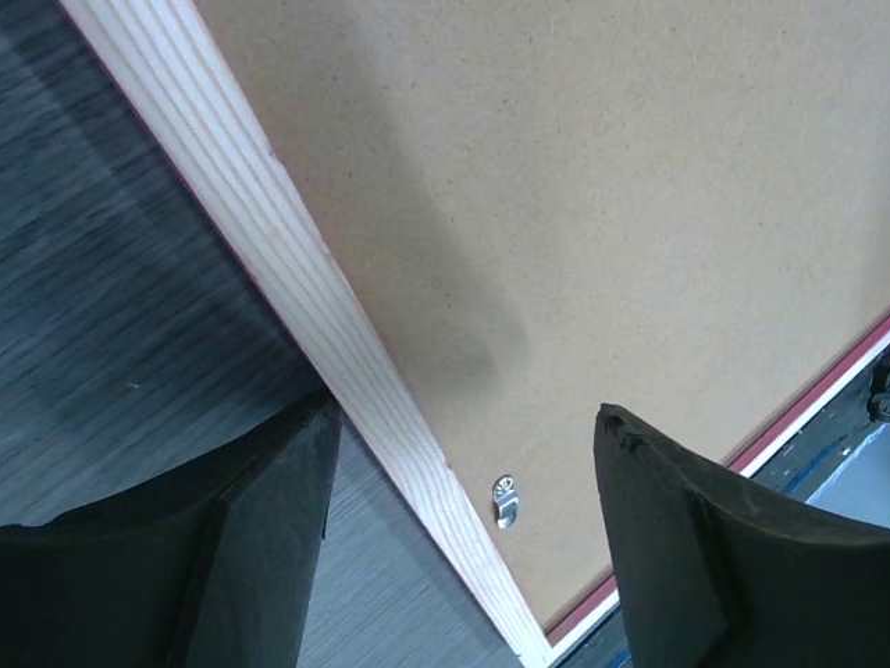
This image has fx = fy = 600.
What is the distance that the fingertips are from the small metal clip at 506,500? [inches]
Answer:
2.5 inches.
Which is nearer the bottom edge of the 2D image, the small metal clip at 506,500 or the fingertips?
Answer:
The small metal clip at 506,500.
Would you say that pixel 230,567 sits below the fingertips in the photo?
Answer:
Yes.
